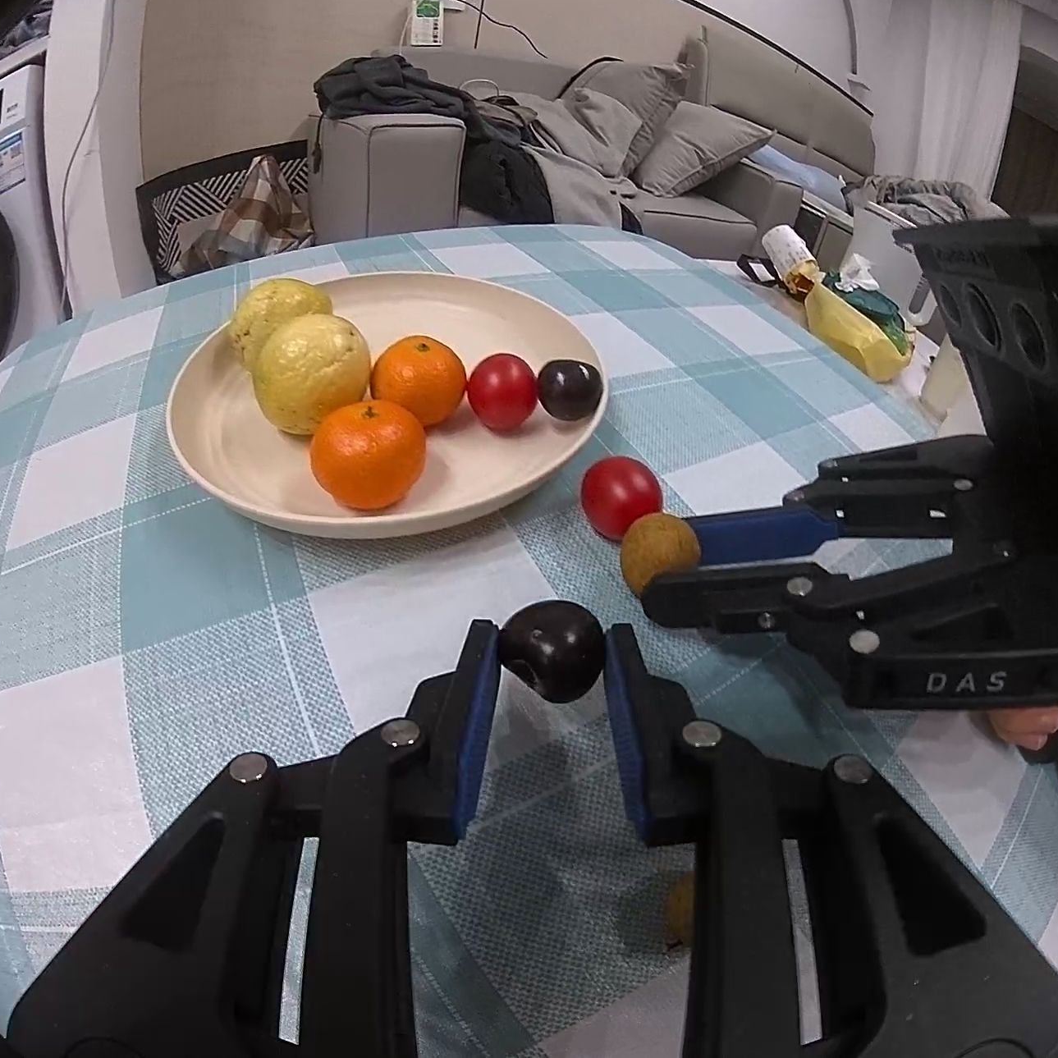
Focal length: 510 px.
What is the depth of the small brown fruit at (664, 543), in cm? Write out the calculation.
True span ≈ 2.6 cm
Edge pixels: (620, 567), (692, 529)
Span in the image = √((692 - 620)² + (567 - 529)²) = 81 px
Distance = focal length · true span / span in the image = 510 · 2.6 / 81 = 16.4 cm
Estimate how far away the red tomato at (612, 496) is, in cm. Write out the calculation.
True span ≈ 2.7 cm
Edge pixels: (587, 516), (649, 470)
Span in the image = √((649 - 587)² + (516 - 470)²) = 77 px
Distance = focal length · true span / span in the image = 510 · 2.7 / 77 = 17.9 cm
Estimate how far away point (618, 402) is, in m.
0.25
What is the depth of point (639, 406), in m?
0.26
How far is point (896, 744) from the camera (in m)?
0.14
